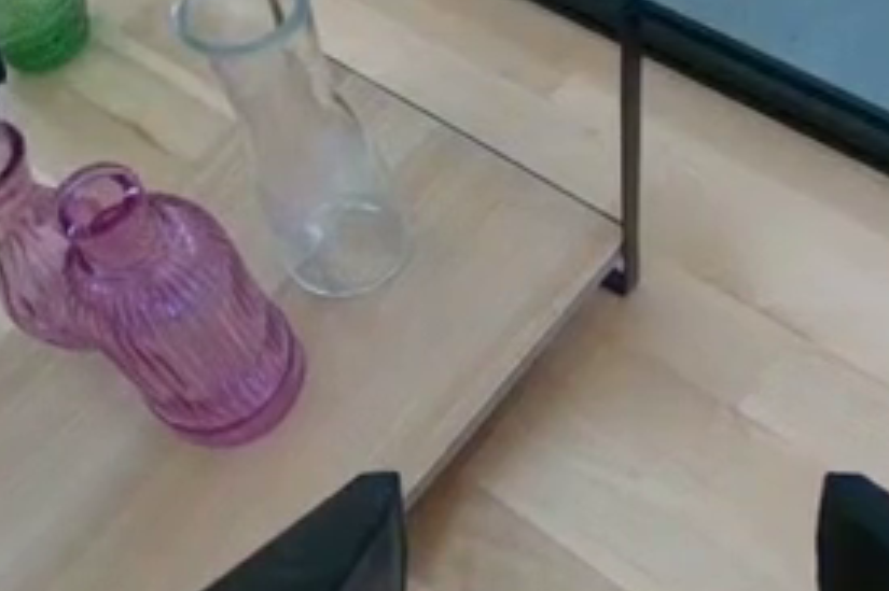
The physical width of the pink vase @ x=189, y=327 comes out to 57 millimeters.
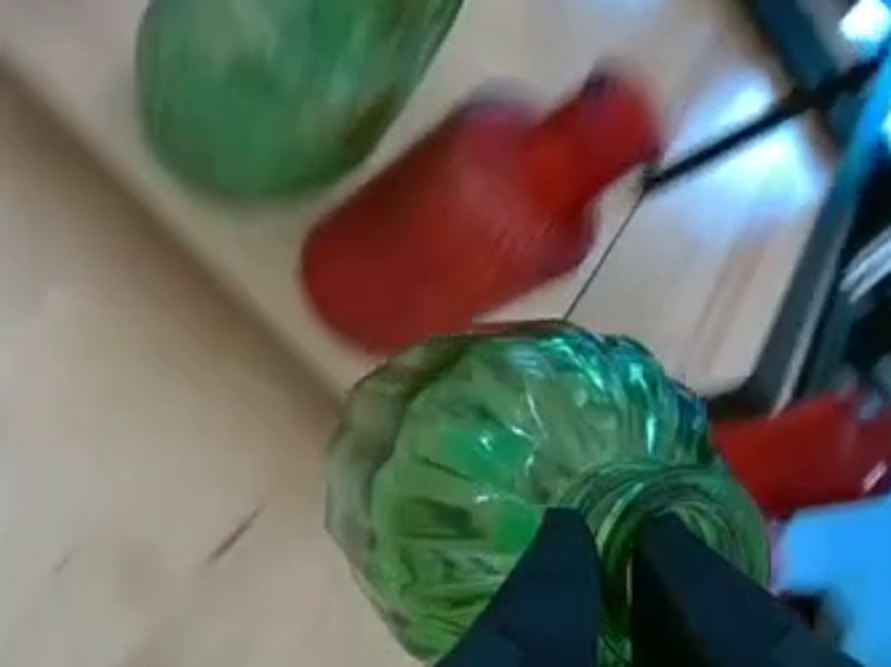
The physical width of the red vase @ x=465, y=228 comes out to 56 millimeters.
